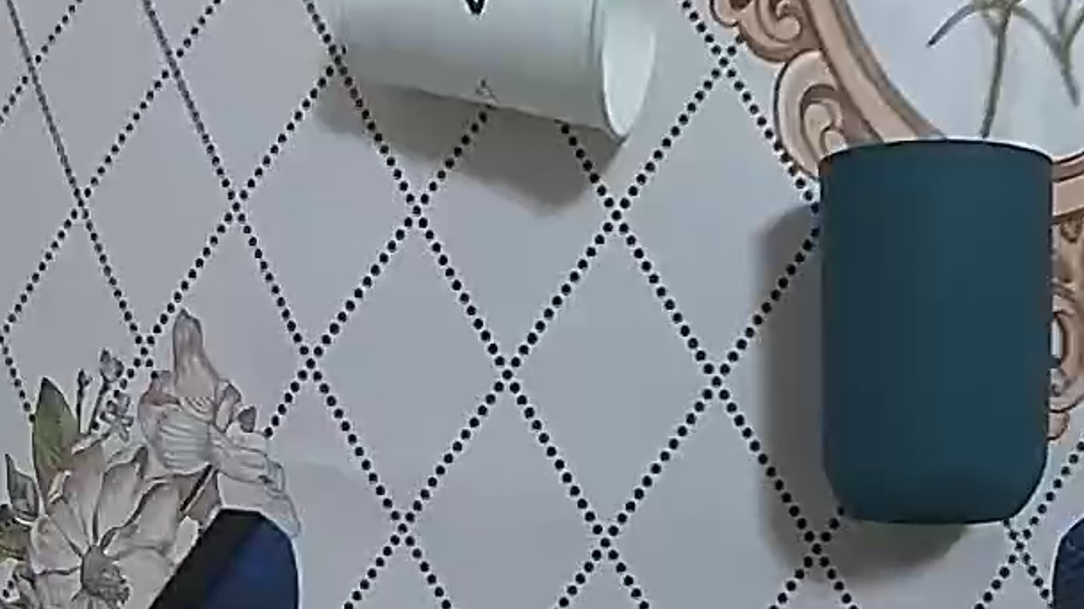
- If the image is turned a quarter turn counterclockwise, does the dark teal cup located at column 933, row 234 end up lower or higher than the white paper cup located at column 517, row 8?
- higher
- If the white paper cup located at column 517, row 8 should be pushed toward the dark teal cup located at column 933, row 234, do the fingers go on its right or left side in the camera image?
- left
